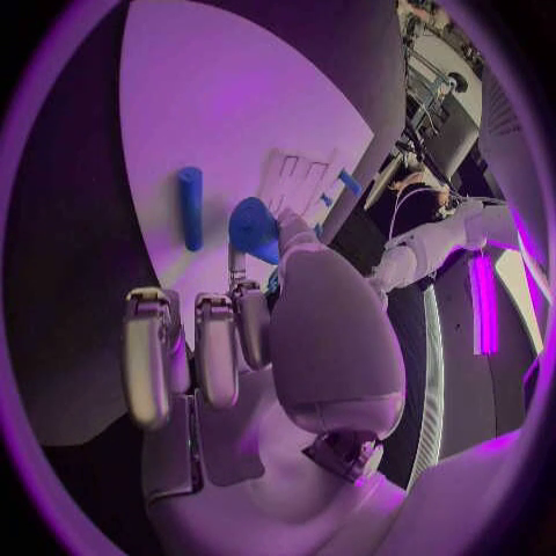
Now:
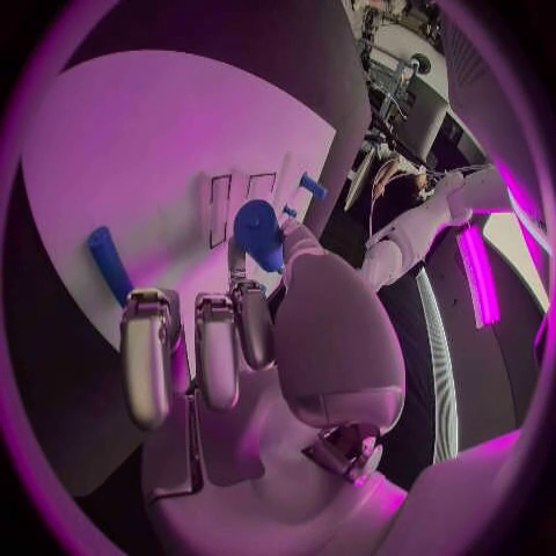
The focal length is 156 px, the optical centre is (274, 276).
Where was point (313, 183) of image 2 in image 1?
[349, 178]
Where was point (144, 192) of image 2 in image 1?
[229, 150]
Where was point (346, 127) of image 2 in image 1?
[383, 132]
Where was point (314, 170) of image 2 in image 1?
[350, 167]
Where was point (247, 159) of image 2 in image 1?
[307, 146]
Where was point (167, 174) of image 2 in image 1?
[251, 140]
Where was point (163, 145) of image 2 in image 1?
[255, 115]
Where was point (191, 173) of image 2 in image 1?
[268, 146]
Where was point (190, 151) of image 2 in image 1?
[272, 127]
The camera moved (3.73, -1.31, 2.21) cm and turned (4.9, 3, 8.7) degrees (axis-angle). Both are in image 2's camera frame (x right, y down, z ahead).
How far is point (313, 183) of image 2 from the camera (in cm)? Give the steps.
In image 1: (349, 178)
Lens distortion: too large to triangulate
Estimated depth ~ 22.0 cm
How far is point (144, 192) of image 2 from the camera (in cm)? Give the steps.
In image 1: (229, 150)
Lens distortion: too large to triangulate
Estimated depth ~ 7.2 cm
